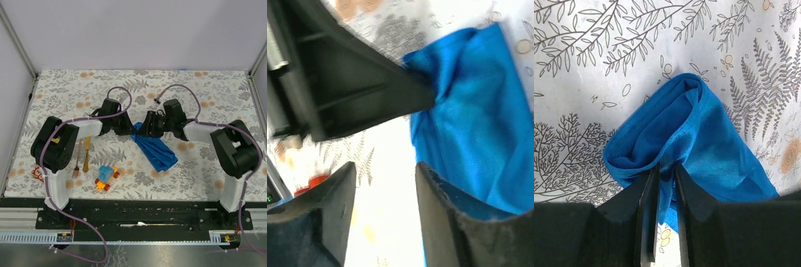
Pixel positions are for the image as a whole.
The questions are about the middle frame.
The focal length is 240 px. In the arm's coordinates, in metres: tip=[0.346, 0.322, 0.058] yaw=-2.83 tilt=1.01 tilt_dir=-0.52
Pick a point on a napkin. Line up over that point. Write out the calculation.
Napkin: pixel (481, 128)
Where the gripper would land: (437, 150)
Gap right in the image ≈ 0.037 m
Gap up in the image ≈ 0.022 m
Image right, in the arm's axes = (cos(yaw), sin(yaw)) = (cos(-2.83), sin(-2.83)) = (-0.952, -0.307)
Image up, in the arm's axes = (-sin(yaw), cos(yaw)) = (0.307, -0.952)
Move = gap right × image right + gap up × image up = 0.037 × (-0.952, -0.307) + 0.022 × (0.307, -0.952) = (-0.028, -0.032) m
Target = tip + move = (0.346, 0.322) + (-0.028, -0.032) = (0.318, 0.290) m
Distance to move = √((-0.028)² + (-0.032)²) = 0.043 m
Lined up to begin with (within 0.02 m)? 0.043 ≥ 0.02, so no
